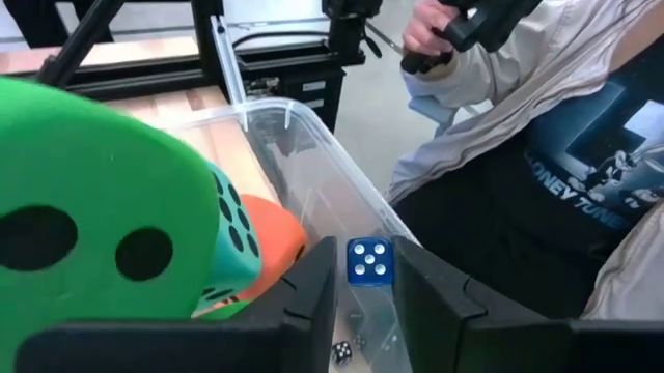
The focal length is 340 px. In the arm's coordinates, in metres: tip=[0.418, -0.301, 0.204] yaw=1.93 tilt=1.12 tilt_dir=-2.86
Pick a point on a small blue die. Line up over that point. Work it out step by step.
Small blue die: pixel (369, 261)
Where the gripper would land: (365, 248)
Offset right in the image ≈ 0.000 m
Offset up in the image ≈ -0.005 m
Image right, in the arm's axes = (cos(yaw), sin(yaw)) = (cos(1.93), sin(1.93)) = (-0.352, 0.936)
Image up, in the arm's axes = (-sin(yaw), cos(yaw)) = (-0.936, -0.352)
Move = offset right × image right + offset up × image up = 0.000 × (-0.352, 0.936) + (-0.005) × (-0.936, -0.352) = (0.005, 0.002) m
Target = tip + move = (0.418, -0.301) + (0.005, 0.002) = (0.423, -0.299) m
Distance to move = √(0.005² + 0.002²) = 0.005 m
Lined up already (within 0.02 m)? 0.005 < 0.02, so yes
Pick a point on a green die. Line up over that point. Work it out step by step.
Green die: pixel (83, 197)
Where the gripper would land: (365, 248)
Offset right in the image ≈ -0.082 m
Offset up in the image ≈ 0.000 m
Image right, in the arm's axes = (cos(yaw), sin(yaw)) = (cos(1.93), sin(1.93)) = (-0.352, 0.936)
Image up, in the arm's axes = (-sin(yaw), cos(yaw)) = (-0.936, -0.352)
Move = offset right × image right + offset up × image up = -0.082 × (-0.352, 0.936) + 0.000 × (-0.936, -0.352) = (0.029, -0.077) m
Target = tip + move = (0.418, -0.301) + (0.029, -0.077) = (0.447, -0.378) m
Distance to move = √(0.029² + (-0.077)²) = 0.082 m
Lined up already (within 0.02 m)? 0.082 ≥ 0.02, so no
